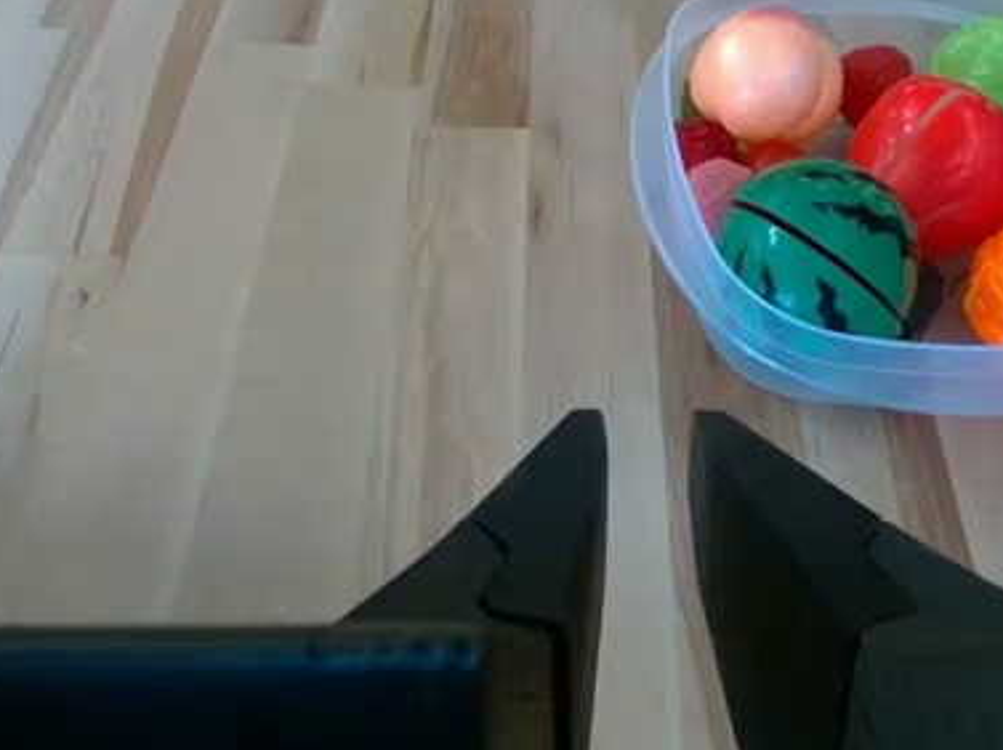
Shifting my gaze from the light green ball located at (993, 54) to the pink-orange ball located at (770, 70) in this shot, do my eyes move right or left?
left
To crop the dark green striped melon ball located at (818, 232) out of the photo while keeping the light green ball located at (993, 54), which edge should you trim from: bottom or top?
bottom
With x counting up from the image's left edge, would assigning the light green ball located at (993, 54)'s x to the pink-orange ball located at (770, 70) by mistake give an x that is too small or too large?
too large
